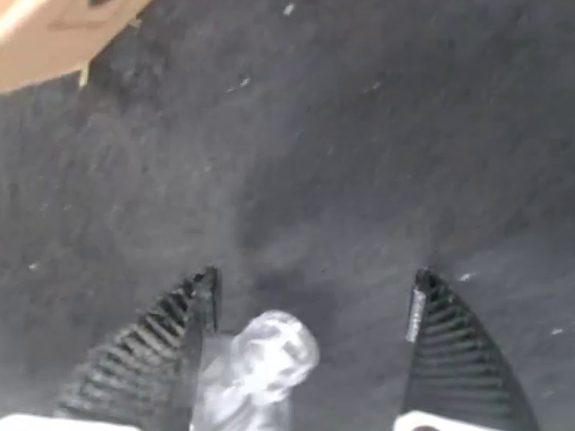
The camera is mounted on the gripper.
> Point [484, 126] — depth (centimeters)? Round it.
12 cm.
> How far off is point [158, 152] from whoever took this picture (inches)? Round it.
5 in.
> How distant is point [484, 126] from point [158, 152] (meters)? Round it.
0.08 m.
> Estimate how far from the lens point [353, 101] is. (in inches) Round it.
5 in.
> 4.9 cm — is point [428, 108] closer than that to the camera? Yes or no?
No.
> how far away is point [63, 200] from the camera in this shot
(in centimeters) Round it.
13 cm.
